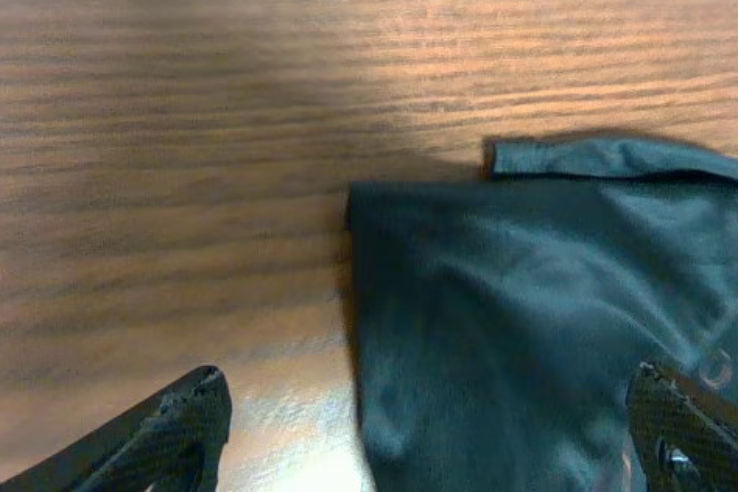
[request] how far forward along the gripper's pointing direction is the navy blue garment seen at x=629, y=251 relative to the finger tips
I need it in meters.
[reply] 0.095
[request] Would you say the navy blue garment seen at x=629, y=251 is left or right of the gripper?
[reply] right
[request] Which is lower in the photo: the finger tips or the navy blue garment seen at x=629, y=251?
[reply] the finger tips
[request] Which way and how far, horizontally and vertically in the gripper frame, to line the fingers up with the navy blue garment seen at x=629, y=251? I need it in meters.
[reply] right: 0.076 / down: 0.025
